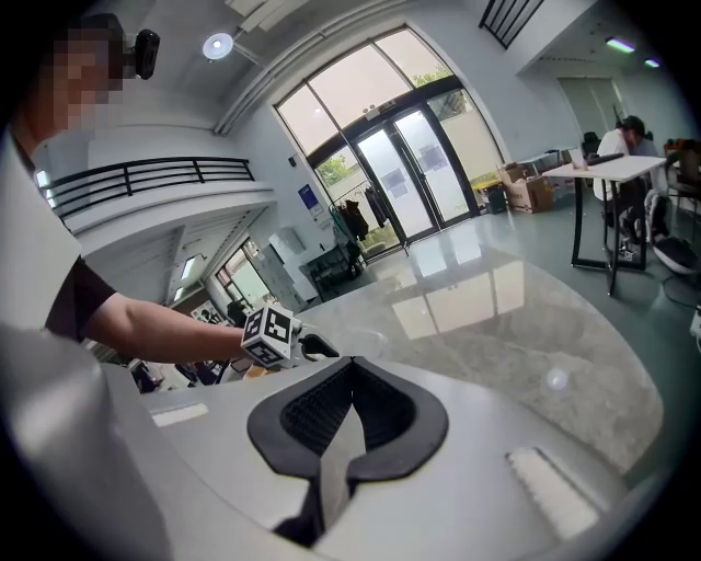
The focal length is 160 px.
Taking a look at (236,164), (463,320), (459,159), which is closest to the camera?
(463,320)

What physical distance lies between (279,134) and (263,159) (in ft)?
2.241

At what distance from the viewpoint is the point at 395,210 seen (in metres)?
3.225

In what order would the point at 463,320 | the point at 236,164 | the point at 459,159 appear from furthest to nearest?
1. the point at 236,164
2. the point at 459,159
3. the point at 463,320

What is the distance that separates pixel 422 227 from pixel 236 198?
368.0 centimetres

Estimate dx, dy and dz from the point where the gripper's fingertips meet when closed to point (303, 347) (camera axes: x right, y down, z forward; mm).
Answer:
(-96, 96, 212)

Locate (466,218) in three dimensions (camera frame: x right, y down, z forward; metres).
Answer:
(2.281, -1.170, 2.881)

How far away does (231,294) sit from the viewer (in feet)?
17.677

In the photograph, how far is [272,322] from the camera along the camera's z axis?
0.260m

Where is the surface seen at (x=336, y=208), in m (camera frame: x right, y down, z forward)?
(-0.322, -1.291, 3.020)

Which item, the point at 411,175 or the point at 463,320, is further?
the point at 411,175

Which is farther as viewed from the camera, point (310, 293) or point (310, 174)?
point (310, 293)

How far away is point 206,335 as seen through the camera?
0.251m

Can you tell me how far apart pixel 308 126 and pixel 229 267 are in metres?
5.001

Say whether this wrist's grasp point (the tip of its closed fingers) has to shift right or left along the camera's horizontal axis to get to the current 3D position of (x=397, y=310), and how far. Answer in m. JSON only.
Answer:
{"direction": "right", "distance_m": 0.123}

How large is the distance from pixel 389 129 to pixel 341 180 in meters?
1.408

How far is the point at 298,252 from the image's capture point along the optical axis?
11.729ft

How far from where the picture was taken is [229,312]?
4.648m

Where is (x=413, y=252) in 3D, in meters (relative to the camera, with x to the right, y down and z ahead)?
(1.109, -0.438, 2.948)

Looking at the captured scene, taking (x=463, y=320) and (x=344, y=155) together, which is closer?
(x=463, y=320)

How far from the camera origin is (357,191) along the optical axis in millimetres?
3028

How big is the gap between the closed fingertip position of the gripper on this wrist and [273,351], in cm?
19.4

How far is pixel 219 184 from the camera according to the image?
2.176m

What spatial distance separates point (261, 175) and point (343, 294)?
3.320 metres

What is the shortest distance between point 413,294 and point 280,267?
145.78 inches

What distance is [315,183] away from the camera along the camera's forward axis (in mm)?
3078

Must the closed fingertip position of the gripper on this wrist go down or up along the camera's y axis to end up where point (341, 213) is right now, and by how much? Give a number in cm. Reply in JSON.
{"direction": "up", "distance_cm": 124.1}
